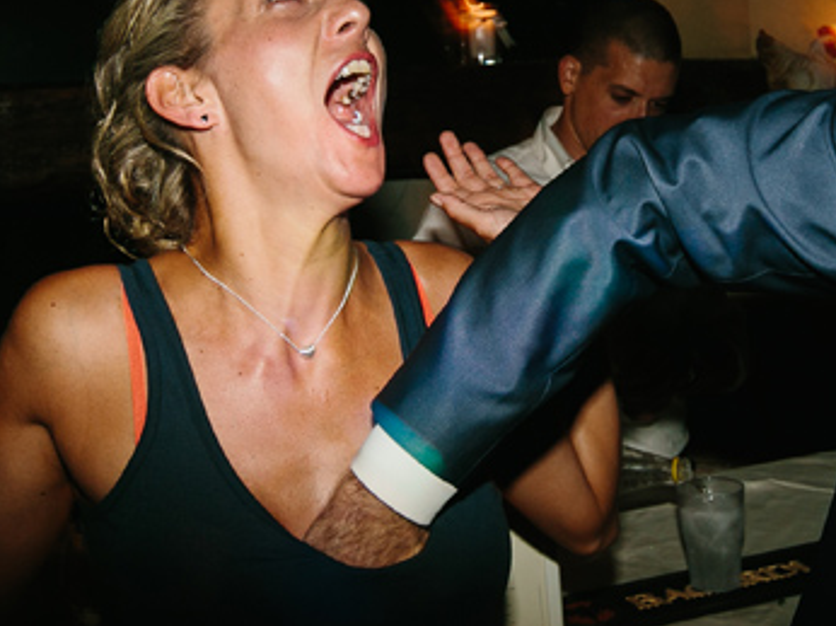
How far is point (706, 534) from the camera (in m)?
2.18
